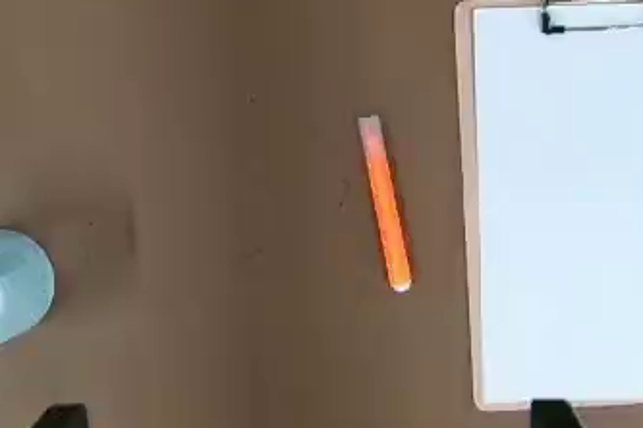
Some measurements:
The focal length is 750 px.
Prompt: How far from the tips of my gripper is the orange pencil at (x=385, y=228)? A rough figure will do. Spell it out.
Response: Forty centimetres

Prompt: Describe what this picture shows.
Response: A brown surface holds an orange stick-like object, a clipboard with blank white paper on the right, and a rounded pale blue object partly in view on the left.

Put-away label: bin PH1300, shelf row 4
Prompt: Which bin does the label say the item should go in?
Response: Bin PH1300

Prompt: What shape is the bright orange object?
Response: A long, thin stick

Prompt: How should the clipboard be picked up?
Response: Grip it firmly by an edge and keep it level, without creasing the paper.

